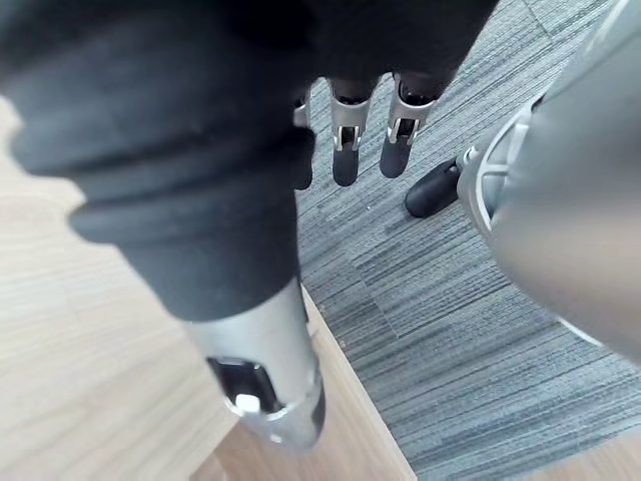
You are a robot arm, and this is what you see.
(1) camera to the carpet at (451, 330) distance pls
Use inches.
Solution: Depth: 22.4 in.
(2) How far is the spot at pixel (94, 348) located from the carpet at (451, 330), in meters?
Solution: About 0.552 m apart.
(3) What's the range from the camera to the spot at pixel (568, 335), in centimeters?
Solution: It's roughly 51.6 cm from the lens.
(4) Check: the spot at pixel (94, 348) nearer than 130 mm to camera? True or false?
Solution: False
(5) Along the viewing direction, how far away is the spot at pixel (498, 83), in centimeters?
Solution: Close to 51.7 cm.
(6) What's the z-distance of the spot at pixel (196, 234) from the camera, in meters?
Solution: Estimated at 0.052 m.
